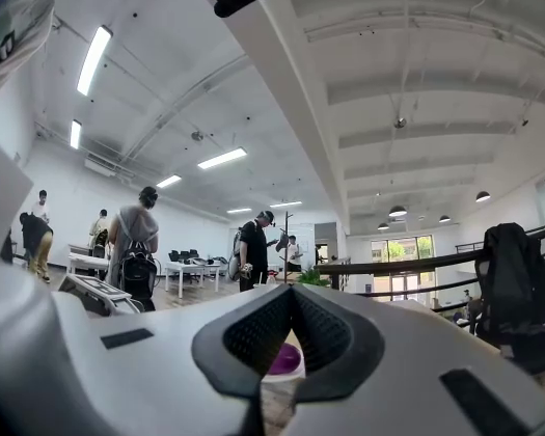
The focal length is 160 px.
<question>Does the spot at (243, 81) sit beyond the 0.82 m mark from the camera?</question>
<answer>yes</answer>
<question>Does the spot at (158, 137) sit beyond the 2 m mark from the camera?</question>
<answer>yes</answer>
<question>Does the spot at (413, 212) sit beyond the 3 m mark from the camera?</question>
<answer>yes</answer>
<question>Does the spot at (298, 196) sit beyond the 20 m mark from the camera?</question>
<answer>no</answer>
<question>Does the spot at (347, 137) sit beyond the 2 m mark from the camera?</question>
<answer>yes</answer>
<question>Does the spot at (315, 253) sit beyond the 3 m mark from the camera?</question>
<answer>yes</answer>
